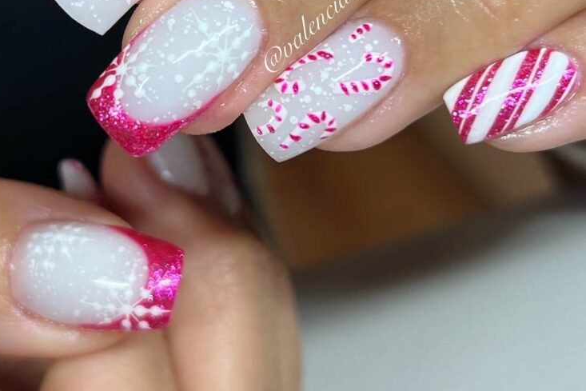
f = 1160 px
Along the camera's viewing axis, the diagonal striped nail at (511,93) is 11.0 centimeters out.
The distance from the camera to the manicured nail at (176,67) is 10.6 centimeters.
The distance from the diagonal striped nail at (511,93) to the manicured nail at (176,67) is 3.2 centimeters.
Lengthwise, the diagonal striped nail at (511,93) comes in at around 1.3 centimeters.
